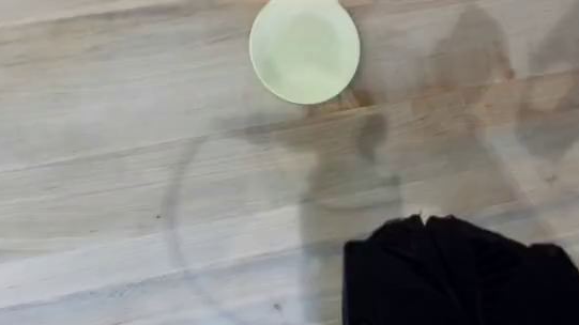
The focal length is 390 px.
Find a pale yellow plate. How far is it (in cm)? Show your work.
Pixel: (303, 33)
Opposite edges: (249, 52), (359, 52)
Apparent size = 359 - 249 = 110 px
Actual size ≈ 11.4 cm
Distance = focal length * actual size / apparent size = 390 * 11.4 / 110 = 40.4 cm
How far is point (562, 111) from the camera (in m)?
0.450
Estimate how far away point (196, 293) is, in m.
0.429
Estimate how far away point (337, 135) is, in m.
0.427
